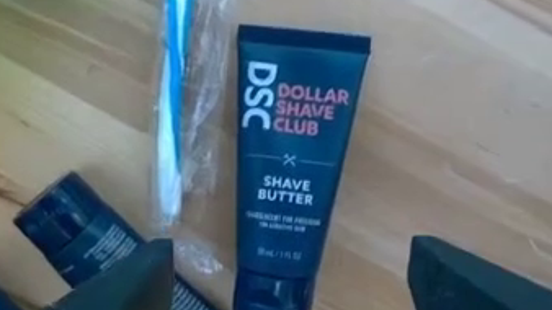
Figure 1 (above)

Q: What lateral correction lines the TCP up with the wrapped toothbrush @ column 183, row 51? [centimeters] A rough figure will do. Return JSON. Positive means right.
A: {"right_cm": -4}
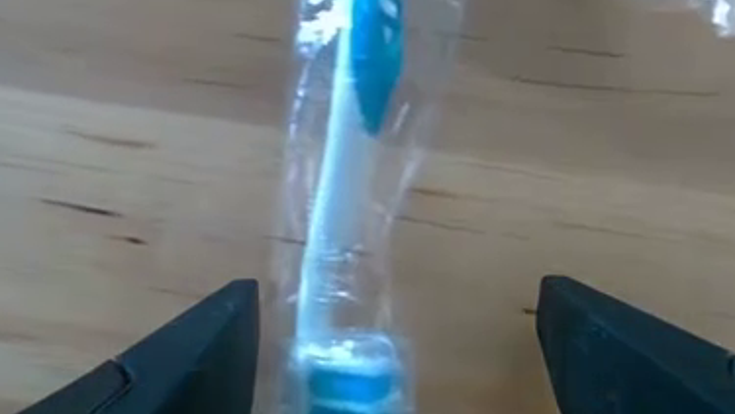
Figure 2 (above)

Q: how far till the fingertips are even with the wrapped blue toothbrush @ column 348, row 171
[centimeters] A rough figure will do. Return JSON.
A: {"result_cm": 1}
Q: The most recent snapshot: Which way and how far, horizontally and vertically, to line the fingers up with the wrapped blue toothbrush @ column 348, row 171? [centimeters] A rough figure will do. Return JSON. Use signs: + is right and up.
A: {"right_cm": -1, "up_cm": 2}
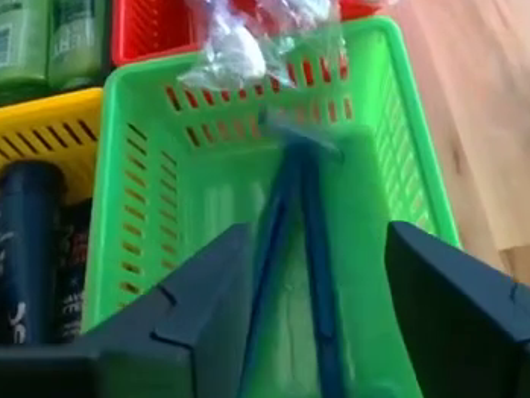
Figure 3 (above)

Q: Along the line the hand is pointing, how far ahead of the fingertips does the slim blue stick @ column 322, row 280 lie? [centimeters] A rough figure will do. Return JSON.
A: {"result_cm": 6}
